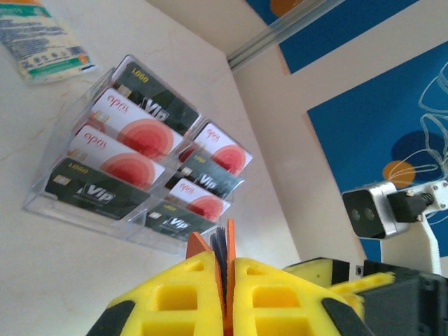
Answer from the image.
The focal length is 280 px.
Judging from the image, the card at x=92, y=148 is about 3.3 inches long.
